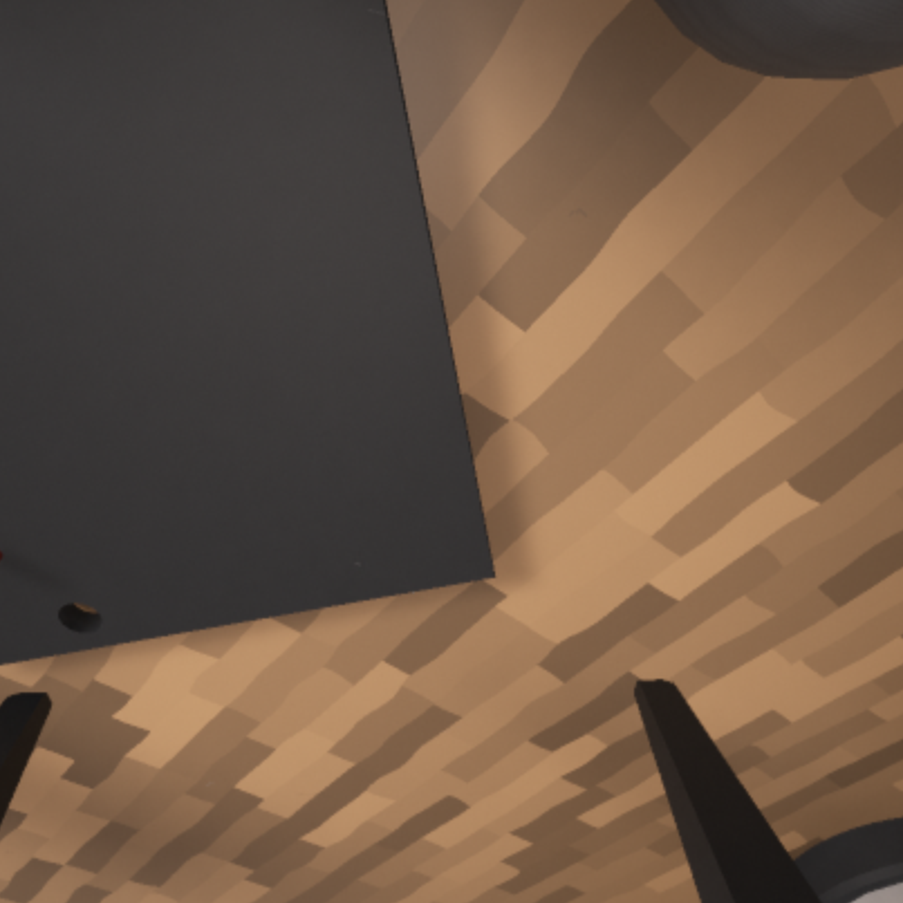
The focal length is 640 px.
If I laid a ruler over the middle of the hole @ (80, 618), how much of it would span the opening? About 1.2 cm
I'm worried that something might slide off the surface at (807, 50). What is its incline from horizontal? About 68°
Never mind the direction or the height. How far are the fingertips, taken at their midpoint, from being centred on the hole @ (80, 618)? About 9.0 cm
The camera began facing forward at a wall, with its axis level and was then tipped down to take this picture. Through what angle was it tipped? About 58°
